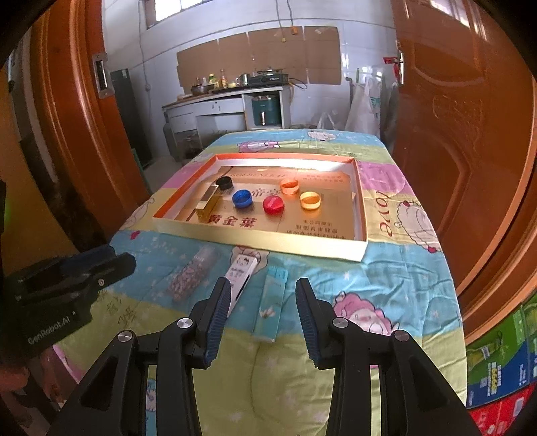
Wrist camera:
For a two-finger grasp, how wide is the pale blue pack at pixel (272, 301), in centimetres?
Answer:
2.2 centimetres
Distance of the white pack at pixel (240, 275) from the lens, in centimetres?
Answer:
22.1 centimetres
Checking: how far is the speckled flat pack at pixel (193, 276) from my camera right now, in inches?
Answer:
8.7 inches
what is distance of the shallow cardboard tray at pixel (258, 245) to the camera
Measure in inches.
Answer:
9.9 inches
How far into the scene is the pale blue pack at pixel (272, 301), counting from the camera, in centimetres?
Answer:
19.3 centimetres
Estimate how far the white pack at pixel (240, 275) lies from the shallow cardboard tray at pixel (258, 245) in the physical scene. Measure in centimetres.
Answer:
4.8 centimetres
